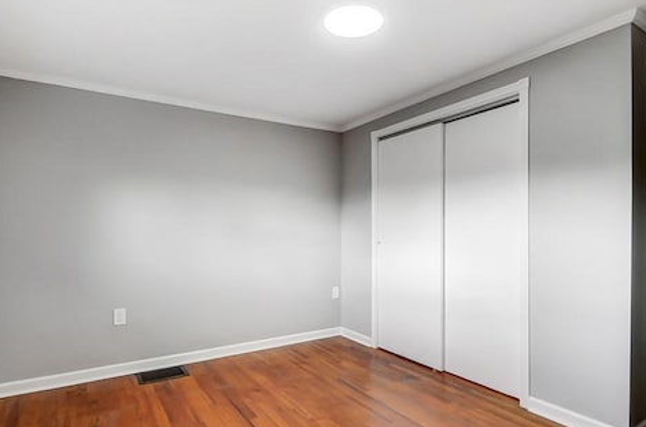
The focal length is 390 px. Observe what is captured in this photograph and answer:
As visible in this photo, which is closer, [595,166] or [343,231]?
[595,166]

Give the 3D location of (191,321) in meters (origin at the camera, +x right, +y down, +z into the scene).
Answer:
(-1.14, 0.95, 3.35)

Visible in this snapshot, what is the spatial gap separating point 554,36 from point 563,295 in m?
1.51

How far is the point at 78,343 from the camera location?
2.90 metres

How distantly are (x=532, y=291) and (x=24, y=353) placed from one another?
11.3 feet

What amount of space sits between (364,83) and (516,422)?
2.51 meters

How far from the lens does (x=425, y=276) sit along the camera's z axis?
10.6 feet

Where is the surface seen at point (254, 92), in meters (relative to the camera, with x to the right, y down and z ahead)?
(-0.55, -0.98, 3.20)

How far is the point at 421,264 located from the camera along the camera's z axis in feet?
10.7

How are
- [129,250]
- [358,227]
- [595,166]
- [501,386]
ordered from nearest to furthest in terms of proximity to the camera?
[595,166] < [501,386] < [129,250] < [358,227]

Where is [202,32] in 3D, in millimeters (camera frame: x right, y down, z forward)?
(-678, -1018, 2231)

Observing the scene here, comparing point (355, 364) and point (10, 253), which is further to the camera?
point (355, 364)

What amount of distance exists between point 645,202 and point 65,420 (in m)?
3.53

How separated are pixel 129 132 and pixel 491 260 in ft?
9.70

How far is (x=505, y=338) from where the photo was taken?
2602 mm

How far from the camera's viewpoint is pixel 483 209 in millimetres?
2782

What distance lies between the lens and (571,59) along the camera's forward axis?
224 cm

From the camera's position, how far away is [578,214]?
85.4 inches

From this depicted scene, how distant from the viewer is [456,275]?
2974mm

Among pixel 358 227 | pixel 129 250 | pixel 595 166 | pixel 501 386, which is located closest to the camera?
pixel 595 166

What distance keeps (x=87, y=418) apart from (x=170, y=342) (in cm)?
93

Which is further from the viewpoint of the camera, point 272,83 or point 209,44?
point 272,83

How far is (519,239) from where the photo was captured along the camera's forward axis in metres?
2.46
